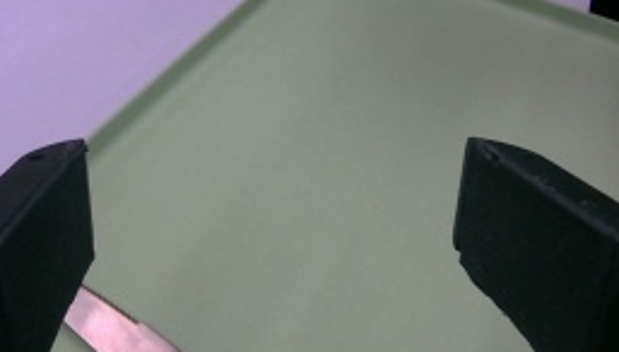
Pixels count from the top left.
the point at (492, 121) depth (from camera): 13 in
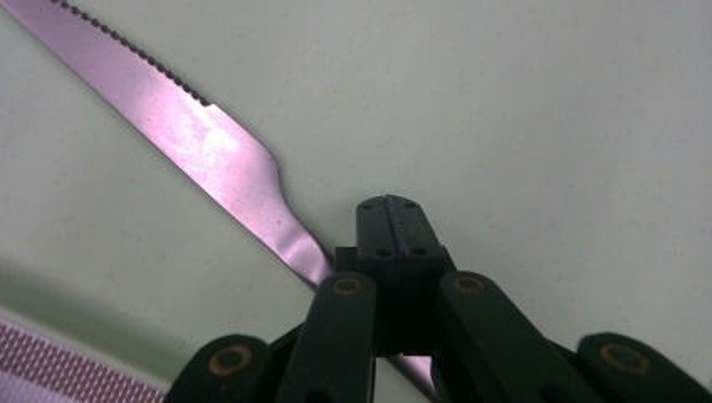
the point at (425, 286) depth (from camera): 3 in
